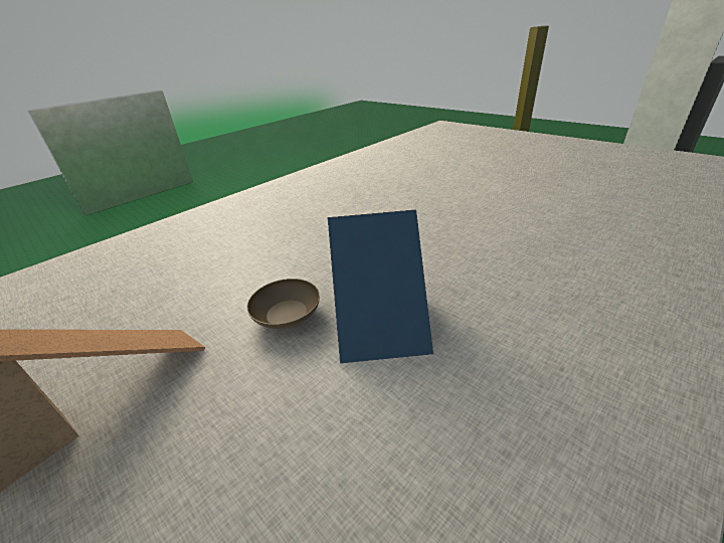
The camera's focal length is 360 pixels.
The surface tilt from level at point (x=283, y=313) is 0 degrees.
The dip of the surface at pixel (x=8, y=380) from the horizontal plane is 90 degrees.
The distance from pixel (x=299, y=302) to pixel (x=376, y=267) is 15.5 cm.
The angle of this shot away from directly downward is 56 degrees.
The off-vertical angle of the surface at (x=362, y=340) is 42 degrees.
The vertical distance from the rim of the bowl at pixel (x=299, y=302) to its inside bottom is 2.6 cm.
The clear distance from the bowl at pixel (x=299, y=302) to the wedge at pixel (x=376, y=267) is 2.5 cm.
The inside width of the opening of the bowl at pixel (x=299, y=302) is 10.4 cm.
